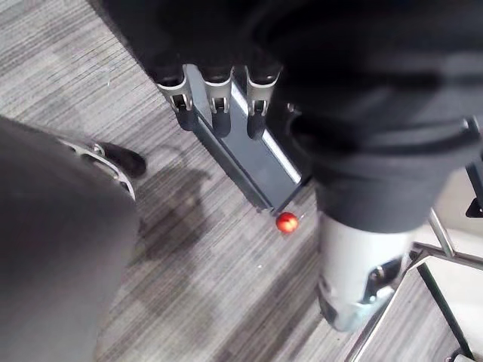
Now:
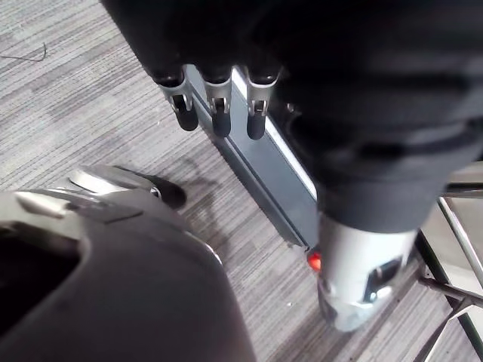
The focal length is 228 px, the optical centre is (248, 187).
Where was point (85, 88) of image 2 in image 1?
[21, 45]
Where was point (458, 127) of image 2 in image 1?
on the gripper
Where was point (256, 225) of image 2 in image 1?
[225, 191]
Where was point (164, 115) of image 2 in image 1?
[114, 75]
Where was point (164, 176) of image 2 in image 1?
[119, 143]
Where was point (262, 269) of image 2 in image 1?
[232, 235]
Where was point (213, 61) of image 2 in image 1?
on the gripper
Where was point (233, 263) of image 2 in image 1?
[202, 231]
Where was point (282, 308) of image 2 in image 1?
[253, 270]
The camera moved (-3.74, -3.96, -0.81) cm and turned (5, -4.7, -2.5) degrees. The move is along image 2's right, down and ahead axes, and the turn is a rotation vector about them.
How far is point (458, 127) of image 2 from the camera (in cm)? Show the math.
Same point in image 1: it moves with the camera, so can't triangulate
Depth ≈ 5.5 cm
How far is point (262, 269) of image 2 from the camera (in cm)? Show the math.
Same point in image 1: (232, 235)
Lens distortion: small
Corrected for the turn = (232, 235) rotated by (-5, 4.7, 2.5) degrees = (248, 256)
Disparity in x = 248 − 262 = -14 px
Pixels from centre = 248 − 248 = 0 px
Depth = (focal length × move right − pixels from centre × move ahead) / disparity = (228 × (-3.74) − 0 × (-0.81)) / (-14) = (-852.72 − 0) / (-14) = -852.72 / (-14) = 60.9 cm
